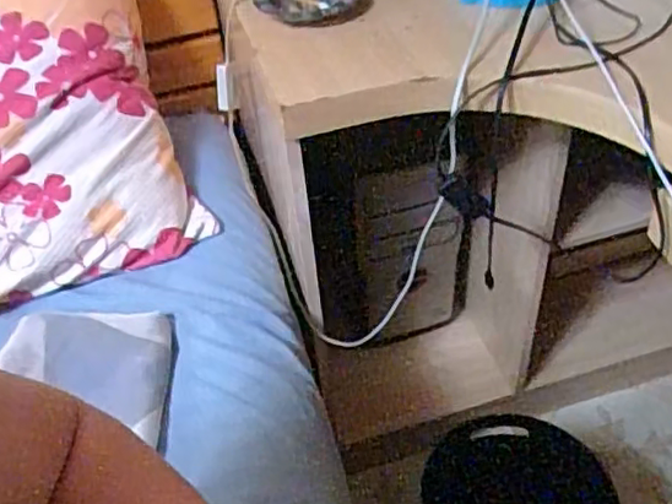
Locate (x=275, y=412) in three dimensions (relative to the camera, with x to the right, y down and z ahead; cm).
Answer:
(-6.2, 16.1, 72.4)

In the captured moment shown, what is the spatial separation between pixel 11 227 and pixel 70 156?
0.105 m

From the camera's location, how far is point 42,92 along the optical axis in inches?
33.16

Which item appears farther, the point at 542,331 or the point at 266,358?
the point at 542,331

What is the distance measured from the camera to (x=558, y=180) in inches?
36.92

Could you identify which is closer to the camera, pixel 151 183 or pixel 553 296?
pixel 151 183

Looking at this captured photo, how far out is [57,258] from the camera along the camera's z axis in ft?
2.672

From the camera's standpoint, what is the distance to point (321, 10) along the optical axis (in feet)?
2.550

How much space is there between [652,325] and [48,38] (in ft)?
3.436

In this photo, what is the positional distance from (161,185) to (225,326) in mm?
199

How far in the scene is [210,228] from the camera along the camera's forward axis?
0.885 m

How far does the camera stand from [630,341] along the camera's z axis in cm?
124.5

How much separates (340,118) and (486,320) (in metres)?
0.682

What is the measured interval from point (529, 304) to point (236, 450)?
2.212ft

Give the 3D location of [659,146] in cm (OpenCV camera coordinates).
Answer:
(27.3, -9.0, 61.3)

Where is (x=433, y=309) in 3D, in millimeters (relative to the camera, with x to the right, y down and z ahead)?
(167, 98, 1249)

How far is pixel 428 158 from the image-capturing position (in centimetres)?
77.5

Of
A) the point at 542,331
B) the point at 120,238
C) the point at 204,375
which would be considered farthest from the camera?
the point at 542,331

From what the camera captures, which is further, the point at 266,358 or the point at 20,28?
the point at 20,28

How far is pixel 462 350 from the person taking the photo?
1267 mm

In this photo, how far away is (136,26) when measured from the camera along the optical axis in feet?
3.028

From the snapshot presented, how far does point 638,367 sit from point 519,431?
44.3 cm

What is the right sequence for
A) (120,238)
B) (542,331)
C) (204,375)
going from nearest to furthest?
(204,375) → (120,238) → (542,331)
